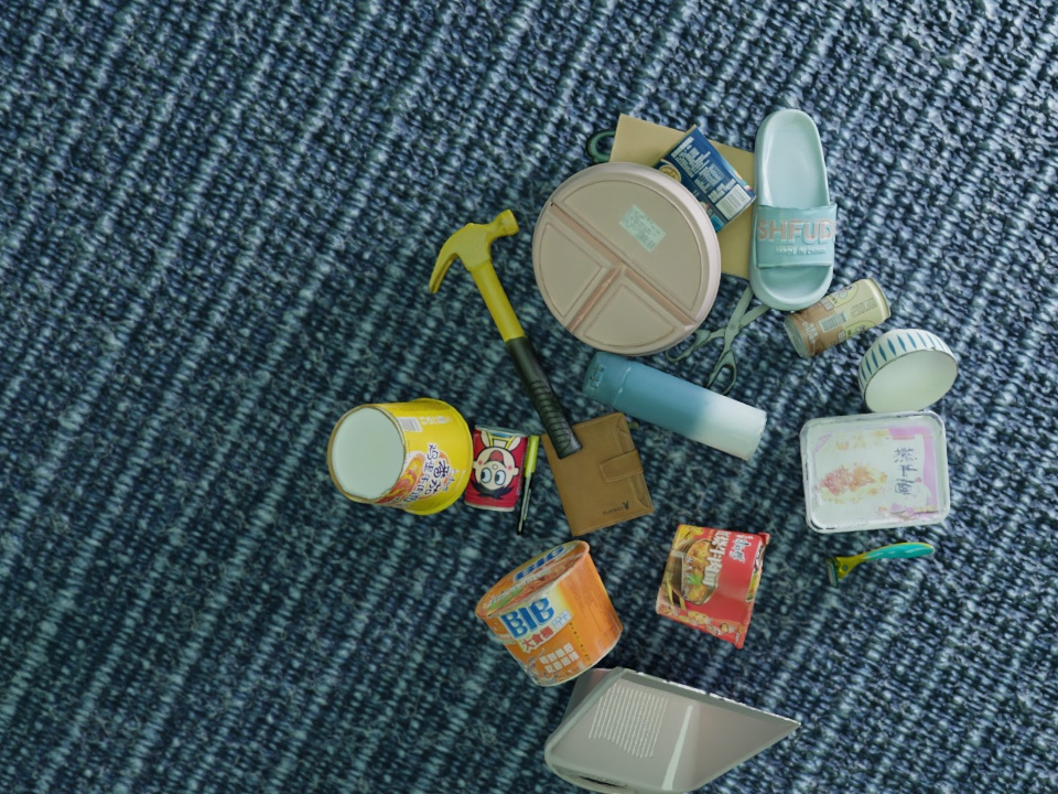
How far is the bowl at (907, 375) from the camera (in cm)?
120.4
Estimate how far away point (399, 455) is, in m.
1.093
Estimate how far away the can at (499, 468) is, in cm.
119.7
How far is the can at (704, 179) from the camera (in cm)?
116.8
